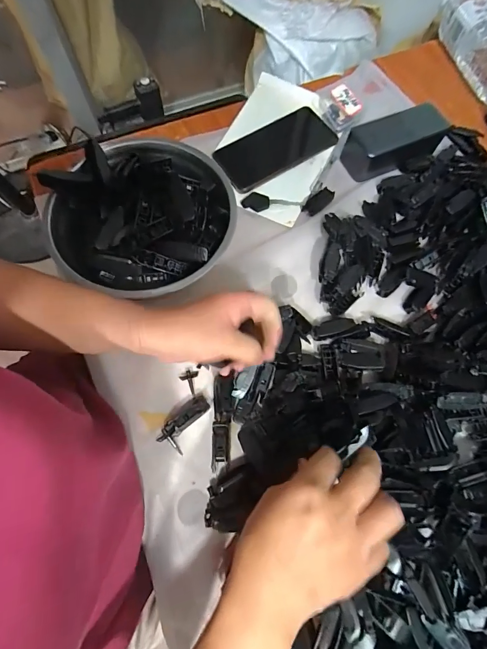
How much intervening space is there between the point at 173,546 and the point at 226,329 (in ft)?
0.709

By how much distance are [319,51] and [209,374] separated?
0.998 m

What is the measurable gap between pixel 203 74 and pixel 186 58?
8.6 centimetres

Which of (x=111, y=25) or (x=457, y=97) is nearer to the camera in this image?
(x=457, y=97)

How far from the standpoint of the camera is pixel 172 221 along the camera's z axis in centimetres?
33.9

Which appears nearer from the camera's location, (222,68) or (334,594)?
(334,594)

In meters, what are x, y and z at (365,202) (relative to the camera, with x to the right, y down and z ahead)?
(0.163, -0.163, 0.435)

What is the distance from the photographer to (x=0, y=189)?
1014 millimetres

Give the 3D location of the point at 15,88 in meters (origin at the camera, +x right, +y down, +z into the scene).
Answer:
(-0.833, -0.861, 1.192)

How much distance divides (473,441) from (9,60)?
1.679 m

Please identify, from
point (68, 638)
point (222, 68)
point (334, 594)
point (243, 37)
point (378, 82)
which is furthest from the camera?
point (222, 68)

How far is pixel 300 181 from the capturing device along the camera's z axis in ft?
1.440

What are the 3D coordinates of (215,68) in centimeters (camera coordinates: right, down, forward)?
(-11.0, -99.6, 127.0)

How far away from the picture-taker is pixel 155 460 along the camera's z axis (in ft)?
1.084

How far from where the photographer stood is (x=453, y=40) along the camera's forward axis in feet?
1.612

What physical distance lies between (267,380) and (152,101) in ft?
3.417

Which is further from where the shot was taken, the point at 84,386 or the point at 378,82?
the point at 378,82

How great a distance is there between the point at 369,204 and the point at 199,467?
0.387 meters

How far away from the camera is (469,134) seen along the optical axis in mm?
464

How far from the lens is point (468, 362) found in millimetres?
340

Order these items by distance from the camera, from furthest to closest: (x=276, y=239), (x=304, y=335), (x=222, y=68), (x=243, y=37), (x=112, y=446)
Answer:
1. (x=222, y=68)
2. (x=243, y=37)
3. (x=276, y=239)
4. (x=304, y=335)
5. (x=112, y=446)

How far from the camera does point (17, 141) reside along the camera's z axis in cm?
105.5

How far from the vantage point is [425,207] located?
414 mm
